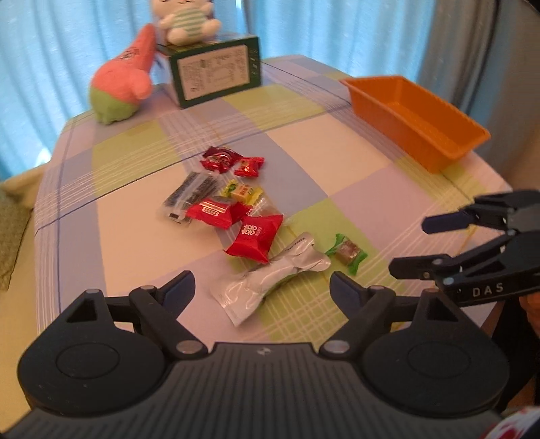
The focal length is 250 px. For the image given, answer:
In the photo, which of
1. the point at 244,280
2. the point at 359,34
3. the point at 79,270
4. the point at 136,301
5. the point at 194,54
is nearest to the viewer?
the point at 136,301

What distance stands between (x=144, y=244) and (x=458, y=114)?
0.606 metres

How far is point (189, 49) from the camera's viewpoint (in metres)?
0.403

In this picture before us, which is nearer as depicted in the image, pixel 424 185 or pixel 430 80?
pixel 424 185

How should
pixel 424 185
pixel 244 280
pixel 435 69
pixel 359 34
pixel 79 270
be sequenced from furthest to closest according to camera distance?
1. pixel 435 69
2. pixel 359 34
3. pixel 424 185
4. pixel 79 270
5. pixel 244 280

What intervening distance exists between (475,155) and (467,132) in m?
0.055

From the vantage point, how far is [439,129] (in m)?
0.429

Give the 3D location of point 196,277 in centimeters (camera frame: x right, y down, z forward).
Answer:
(-7.0, 6.6, 25.2)

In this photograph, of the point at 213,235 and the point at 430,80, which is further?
the point at 430,80

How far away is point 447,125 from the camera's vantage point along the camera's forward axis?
41.0 centimetres

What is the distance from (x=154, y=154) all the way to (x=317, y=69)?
530 mm

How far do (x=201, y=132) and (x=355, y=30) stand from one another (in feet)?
2.547

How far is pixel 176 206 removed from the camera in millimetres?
287

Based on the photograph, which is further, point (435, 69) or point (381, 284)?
point (435, 69)

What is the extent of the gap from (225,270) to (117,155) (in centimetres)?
30.5

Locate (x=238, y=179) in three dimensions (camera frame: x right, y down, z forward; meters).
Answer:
(-0.034, -0.046, 0.343)

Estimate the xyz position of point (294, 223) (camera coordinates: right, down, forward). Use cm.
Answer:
(3.7, 1.1, 29.3)

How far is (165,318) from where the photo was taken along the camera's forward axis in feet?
0.237

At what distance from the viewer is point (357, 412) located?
3.7 cm

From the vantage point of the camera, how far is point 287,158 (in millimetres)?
369

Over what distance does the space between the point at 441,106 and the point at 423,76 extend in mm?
830

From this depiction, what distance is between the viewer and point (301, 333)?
212 mm

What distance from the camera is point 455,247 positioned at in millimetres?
259
